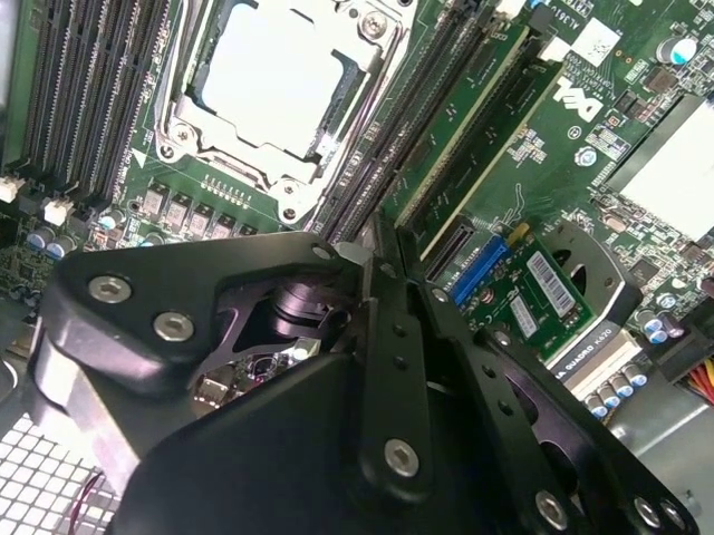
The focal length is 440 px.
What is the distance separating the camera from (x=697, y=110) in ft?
0.514

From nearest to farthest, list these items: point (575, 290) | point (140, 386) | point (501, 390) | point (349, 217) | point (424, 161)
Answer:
point (140, 386)
point (501, 390)
point (575, 290)
point (424, 161)
point (349, 217)

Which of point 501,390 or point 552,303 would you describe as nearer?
point 501,390

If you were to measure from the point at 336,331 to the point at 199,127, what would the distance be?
0.340ft

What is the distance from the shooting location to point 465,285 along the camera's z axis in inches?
7.89

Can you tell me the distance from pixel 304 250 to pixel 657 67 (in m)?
0.147

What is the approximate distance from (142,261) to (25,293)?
191mm

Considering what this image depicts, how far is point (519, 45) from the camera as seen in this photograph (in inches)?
5.43

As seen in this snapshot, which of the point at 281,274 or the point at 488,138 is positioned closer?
the point at 281,274

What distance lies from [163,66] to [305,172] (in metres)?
0.065

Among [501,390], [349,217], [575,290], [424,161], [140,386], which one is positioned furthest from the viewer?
[349,217]

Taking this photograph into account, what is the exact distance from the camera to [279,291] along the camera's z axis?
0.368ft

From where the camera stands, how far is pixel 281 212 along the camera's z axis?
0.632 feet

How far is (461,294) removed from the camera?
0.661 feet

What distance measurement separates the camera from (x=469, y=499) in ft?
0.229

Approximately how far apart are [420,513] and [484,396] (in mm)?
31

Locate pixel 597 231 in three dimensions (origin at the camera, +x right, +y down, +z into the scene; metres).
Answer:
(0.106, -0.014, 0.193)

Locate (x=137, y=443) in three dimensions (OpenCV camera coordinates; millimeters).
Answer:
(-31, 26, 63)

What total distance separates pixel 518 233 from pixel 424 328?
0.090 m

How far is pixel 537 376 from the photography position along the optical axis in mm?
113

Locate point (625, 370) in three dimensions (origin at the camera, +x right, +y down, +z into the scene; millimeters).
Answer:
(143, 56, 231)

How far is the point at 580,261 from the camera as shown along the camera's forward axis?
0.490ft
